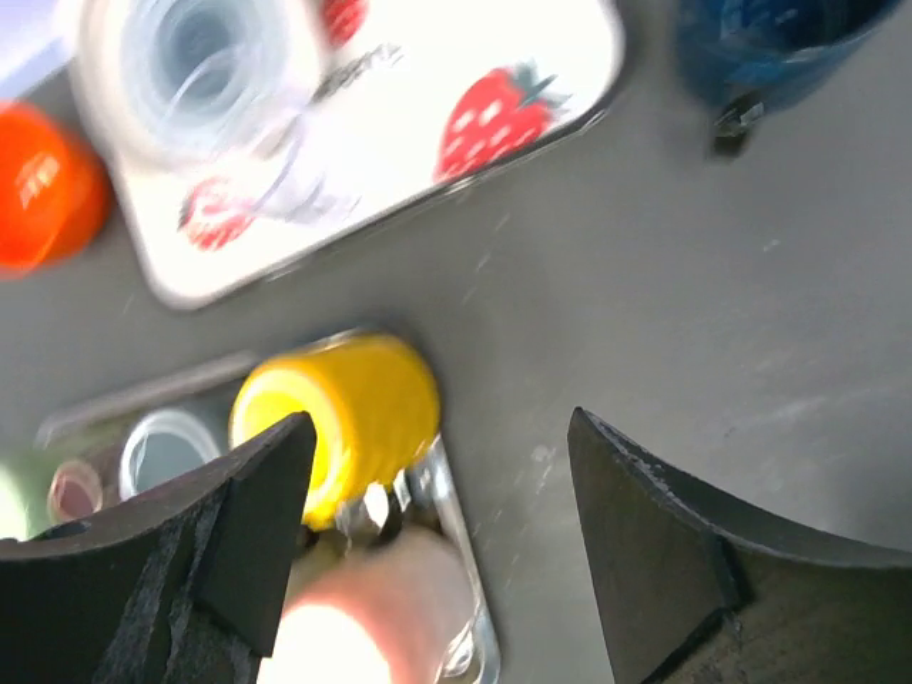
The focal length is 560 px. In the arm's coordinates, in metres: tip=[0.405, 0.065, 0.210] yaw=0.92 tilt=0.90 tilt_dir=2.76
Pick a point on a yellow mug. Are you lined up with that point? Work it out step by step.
Yellow mug: pixel (365, 388)
Spot straight below the gripper: (550, 376)
Gap right in the picture ~ -0.084 m
Gap up in the picture ~ -0.004 m
Picture right, in the arm's axes = (cos(yaw), sin(yaw)) = (cos(0.92), sin(0.92)) = (0.606, 0.796)
Picture up, in the arm's axes = (-sin(yaw), cos(yaw)) = (-0.796, 0.606)
Move = gap right * picture right + gap up * picture up = -0.084 * (0.606, 0.796) + (-0.004) * (-0.796, 0.606) = (-0.048, -0.069) m
New position = tip + move = (0.405, 0.065) + (-0.048, -0.069) = (0.357, -0.004) m
Length of the move = sqrt((-0.048)**2 + (-0.069)**2) = 0.084 m
Lined up (within 0.02 m)? 0.084 >= 0.02, so no
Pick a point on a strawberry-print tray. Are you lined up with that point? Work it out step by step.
Strawberry-print tray: pixel (435, 93)
Spot straight below the gripper: (550, 376)
Gap right in the picture ~ -0.070 m
Gap up in the picture ~ 0.173 m
Picture right, in the arm's axes = (cos(yaw), sin(yaw)) = (cos(0.92), sin(0.92)) = (0.606, 0.796)
Picture up, in the arm's axes = (-sin(yaw), cos(yaw)) = (-0.796, 0.606)
Move = gap right * picture right + gap up * picture up = -0.070 * (0.606, 0.796) + 0.173 * (-0.796, 0.606) = (-0.180, 0.049) m
New position = tip + move = (0.405, 0.065) + (-0.180, 0.049) = (0.225, 0.114) m
Length of the move = sqrt((-0.180)**2 + 0.049**2) = 0.187 m
Lined up (within 0.02 m)? 0.187 >= 0.02, so no
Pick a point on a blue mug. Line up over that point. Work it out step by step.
Blue mug: pixel (751, 56)
Spot straight below the gripper: (550, 376)
Gap right in the picture ~ 0.093 m
Gap up in the picture ~ 0.136 m
Picture right, in the arm's axes = (cos(yaw), sin(yaw)) = (cos(0.92), sin(0.92)) = (0.606, 0.796)
Picture up, in the arm's axes = (-sin(yaw), cos(yaw)) = (-0.796, 0.606)
Move = gap right * picture right + gap up * picture up = 0.093 * (0.606, 0.796) + 0.136 * (-0.796, 0.606) = (-0.052, 0.156) m
New position = tip + move = (0.405, 0.065) + (-0.052, 0.156) = (0.353, 0.221) m
Length of the move = sqrt((-0.052)**2 + 0.156**2) = 0.164 m
Lined up already (within 0.02 m)? 0.164 >= 0.02, so no
